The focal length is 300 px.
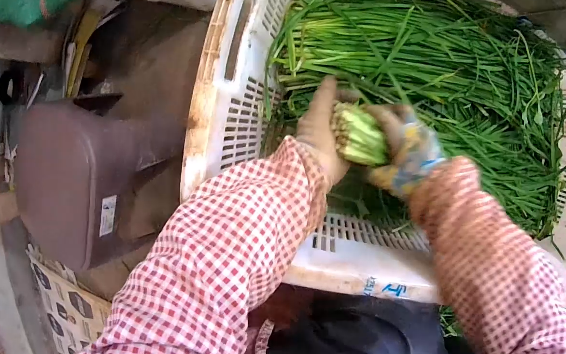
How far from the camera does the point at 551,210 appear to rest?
1.399 ft

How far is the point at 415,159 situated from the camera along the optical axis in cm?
30.7

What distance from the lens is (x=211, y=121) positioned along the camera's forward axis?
0.928ft

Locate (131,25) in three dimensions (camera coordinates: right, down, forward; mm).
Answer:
(-416, -396, 640)

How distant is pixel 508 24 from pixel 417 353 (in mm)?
583

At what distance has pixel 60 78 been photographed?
56.2 cm

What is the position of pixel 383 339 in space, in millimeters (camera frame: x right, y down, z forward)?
(79, 136, 210)

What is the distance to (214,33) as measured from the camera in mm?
262

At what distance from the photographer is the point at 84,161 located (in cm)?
38.2

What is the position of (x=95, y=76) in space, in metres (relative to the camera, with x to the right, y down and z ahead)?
(-0.563, -0.289, 0.709)

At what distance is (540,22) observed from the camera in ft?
1.076

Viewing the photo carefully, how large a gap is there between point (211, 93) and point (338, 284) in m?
0.227

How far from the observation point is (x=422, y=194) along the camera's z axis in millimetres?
293

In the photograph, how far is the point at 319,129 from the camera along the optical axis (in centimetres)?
31.8
